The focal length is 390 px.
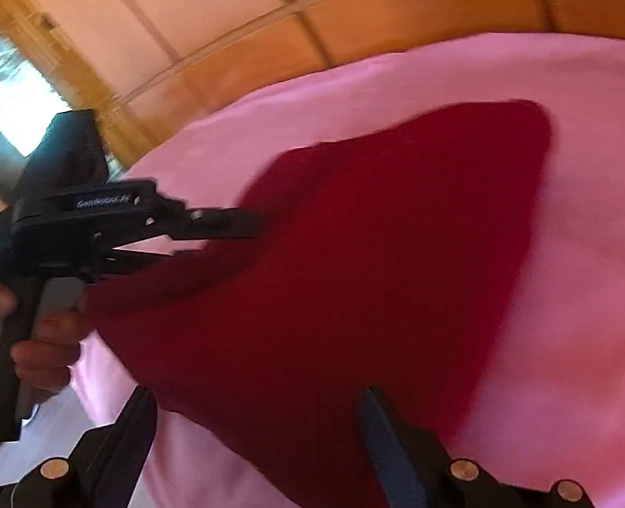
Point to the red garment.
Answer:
(350, 265)

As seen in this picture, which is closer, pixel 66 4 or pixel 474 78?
pixel 474 78

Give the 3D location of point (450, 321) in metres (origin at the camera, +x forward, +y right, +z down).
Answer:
(0.163, 0.061, 0.028)

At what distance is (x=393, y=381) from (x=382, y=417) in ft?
0.165

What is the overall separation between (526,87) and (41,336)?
1.284ft

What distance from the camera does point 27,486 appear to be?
5.3 cm

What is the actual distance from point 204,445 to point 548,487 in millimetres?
160

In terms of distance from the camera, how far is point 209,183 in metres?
0.423

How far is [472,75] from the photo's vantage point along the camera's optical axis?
33.3cm

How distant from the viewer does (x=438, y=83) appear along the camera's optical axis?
349 mm

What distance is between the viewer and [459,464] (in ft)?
0.247

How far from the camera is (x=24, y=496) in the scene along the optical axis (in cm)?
5.1

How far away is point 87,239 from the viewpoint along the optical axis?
0.158 meters

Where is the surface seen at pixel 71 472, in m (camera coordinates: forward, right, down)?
(0.061, -0.049, 0.045)

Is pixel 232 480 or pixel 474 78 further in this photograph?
pixel 474 78

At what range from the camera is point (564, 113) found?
9.29 inches

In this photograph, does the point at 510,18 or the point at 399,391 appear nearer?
the point at 399,391

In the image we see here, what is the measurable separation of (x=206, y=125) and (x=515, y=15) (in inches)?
19.88
